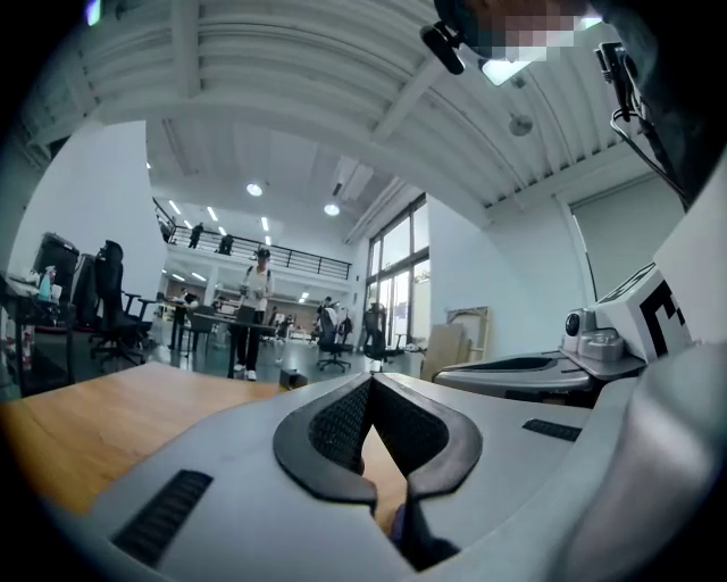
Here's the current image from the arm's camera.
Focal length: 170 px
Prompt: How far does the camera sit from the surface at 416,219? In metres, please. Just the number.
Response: 4.482

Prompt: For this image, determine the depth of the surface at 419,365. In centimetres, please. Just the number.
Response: 249.8

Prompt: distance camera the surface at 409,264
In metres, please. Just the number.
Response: 4.305

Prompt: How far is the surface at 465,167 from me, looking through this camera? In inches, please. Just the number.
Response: 63.5

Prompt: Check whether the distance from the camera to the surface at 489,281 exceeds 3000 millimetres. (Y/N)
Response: N

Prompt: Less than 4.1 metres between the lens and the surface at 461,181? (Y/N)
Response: Y

